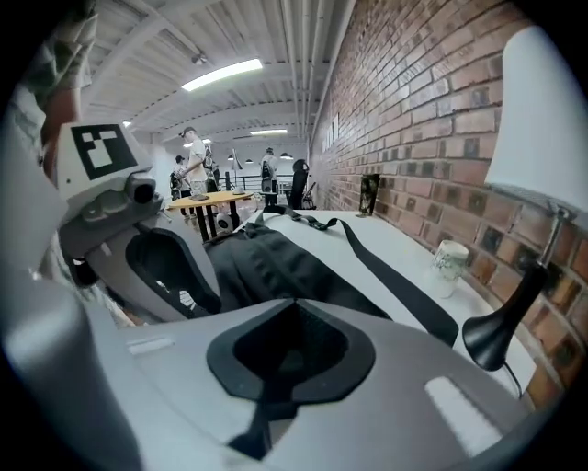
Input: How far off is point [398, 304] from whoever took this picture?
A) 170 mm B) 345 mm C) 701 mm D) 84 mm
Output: A
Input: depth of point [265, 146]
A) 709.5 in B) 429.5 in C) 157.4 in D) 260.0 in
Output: C
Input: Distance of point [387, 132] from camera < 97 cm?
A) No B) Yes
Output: B
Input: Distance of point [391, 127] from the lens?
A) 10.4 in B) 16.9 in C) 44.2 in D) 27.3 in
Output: B
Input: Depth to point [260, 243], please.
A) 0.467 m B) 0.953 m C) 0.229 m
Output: C
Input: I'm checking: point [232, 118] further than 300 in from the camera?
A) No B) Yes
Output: A
